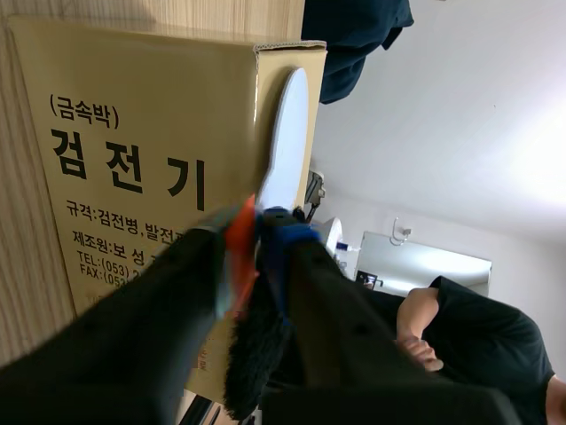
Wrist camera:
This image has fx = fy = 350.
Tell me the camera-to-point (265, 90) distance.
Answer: 11.4 centimetres.
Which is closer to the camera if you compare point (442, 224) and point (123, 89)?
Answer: Point (123, 89).
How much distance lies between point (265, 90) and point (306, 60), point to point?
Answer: 4.7 centimetres.
